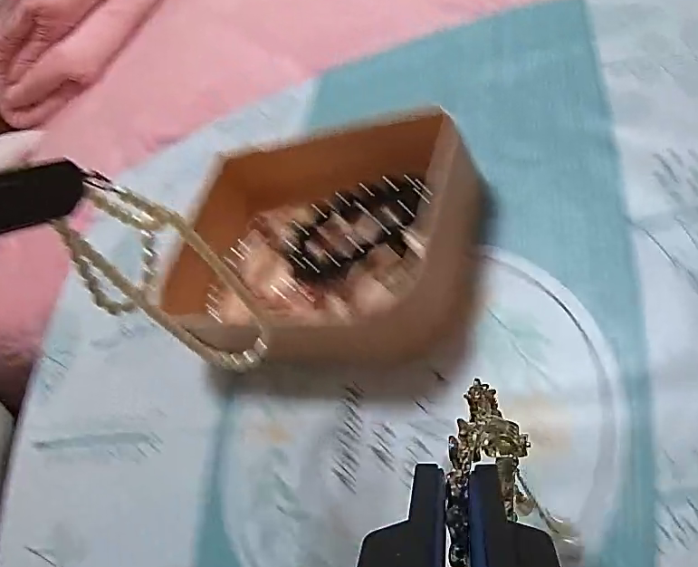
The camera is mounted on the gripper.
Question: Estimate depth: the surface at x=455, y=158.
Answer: Depth: 333 mm.

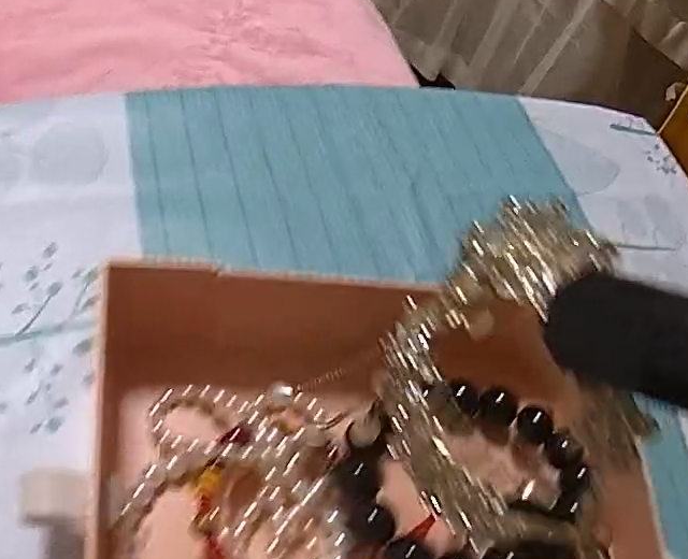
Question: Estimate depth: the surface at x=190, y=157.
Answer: Depth: 309 mm.

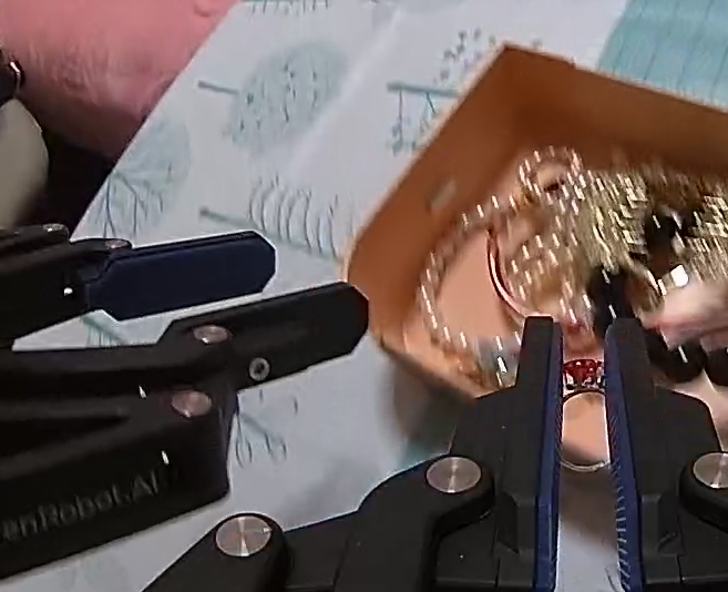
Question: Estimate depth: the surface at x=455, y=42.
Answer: Depth: 420 mm.

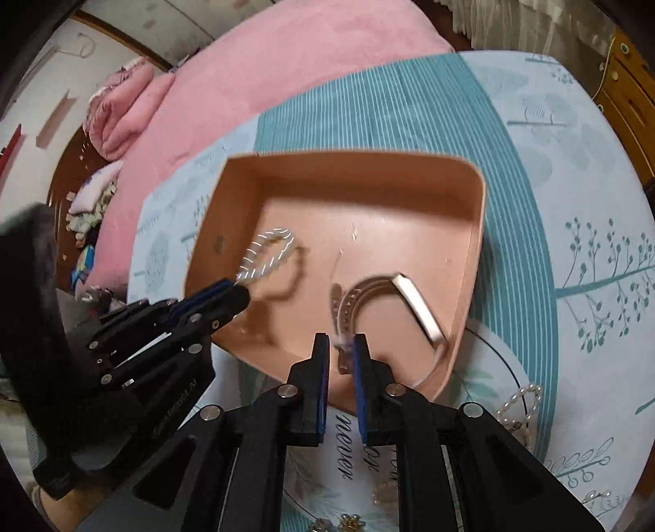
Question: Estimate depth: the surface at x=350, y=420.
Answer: Depth: 171 mm.

